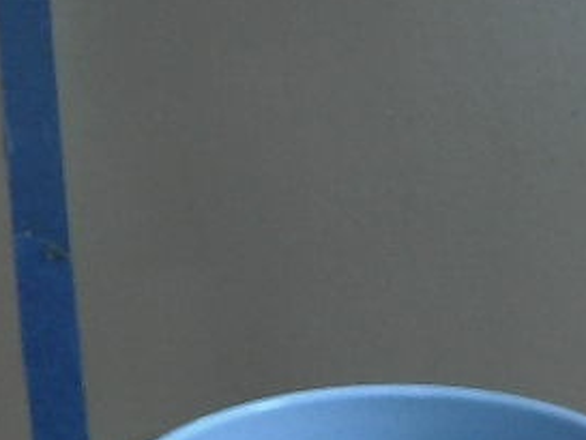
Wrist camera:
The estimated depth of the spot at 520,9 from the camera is 0.199 m.
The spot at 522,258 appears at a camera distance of 0.201 m.
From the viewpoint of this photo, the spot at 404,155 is 0.196 m away.
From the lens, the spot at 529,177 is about 0.200 m away.
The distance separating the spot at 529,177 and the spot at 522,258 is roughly 0.016 m.
